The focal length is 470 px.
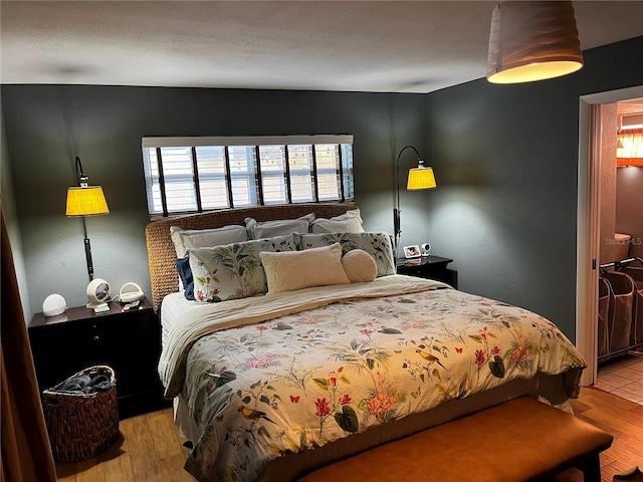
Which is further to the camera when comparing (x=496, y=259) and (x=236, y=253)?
(x=496, y=259)

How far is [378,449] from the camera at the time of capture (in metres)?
1.93

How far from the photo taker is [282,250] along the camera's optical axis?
11.1ft

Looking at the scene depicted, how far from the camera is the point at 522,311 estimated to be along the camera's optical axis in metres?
2.56

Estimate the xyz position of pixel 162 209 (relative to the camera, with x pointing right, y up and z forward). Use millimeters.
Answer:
(-1277, 254, 3732)

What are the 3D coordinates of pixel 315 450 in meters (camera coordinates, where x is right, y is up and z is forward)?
(-0.02, -0.83, 1.85)

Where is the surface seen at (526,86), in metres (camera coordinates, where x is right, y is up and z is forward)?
(1.59, 1.19, 3.59)

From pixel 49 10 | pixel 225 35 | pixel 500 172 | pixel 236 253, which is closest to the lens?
pixel 49 10

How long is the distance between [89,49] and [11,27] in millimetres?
452

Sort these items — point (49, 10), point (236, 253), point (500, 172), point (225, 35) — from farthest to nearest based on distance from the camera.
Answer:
point (500, 172) > point (236, 253) > point (225, 35) > point (49, 10)

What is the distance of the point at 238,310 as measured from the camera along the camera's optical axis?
2.79 metres

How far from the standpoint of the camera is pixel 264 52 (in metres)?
2.75

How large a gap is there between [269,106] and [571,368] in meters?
2.98

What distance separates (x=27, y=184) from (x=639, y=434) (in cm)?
430

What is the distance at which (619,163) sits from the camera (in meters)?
5.01

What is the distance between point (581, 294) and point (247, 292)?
2.38 meters

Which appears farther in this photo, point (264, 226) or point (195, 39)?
point (264, 226)

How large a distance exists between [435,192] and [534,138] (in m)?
1.28

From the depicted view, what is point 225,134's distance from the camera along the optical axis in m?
3.87

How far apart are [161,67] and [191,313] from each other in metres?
1.58

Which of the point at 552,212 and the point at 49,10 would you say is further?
the point at 552,212

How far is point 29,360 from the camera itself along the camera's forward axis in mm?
1198

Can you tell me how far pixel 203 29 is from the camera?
2.26m
